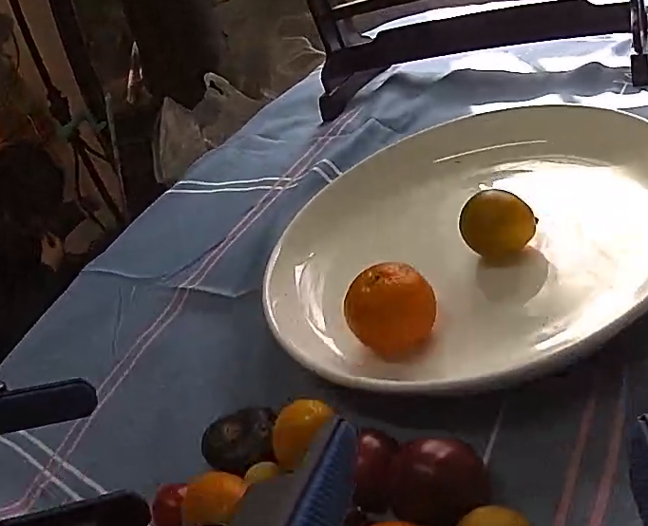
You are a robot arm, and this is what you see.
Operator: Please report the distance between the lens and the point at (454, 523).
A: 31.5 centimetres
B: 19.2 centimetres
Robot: B
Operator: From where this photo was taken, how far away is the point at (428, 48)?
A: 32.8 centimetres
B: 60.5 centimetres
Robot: B
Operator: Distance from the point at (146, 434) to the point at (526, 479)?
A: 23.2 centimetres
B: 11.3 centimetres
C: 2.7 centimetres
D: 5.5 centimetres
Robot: A
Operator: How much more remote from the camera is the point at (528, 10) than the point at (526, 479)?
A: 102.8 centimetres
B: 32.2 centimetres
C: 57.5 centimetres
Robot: B
